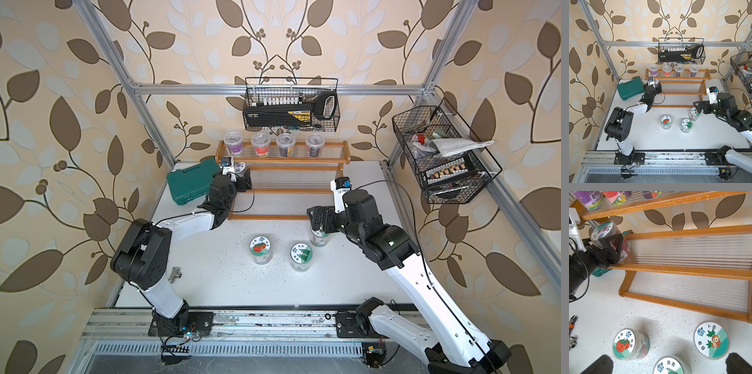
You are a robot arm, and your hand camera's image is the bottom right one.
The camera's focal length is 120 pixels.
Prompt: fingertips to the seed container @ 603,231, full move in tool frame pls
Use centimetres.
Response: Left 19 centimeters, up 9 centimeters, forward 32 centimeters

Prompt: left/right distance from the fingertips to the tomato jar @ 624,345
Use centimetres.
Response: Left 13 centimeters

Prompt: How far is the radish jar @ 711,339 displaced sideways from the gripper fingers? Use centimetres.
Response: Right 10 centimeters

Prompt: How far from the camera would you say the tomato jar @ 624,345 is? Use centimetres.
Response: 34 centimeters

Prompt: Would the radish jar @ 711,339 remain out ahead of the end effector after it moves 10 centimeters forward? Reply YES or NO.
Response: YES

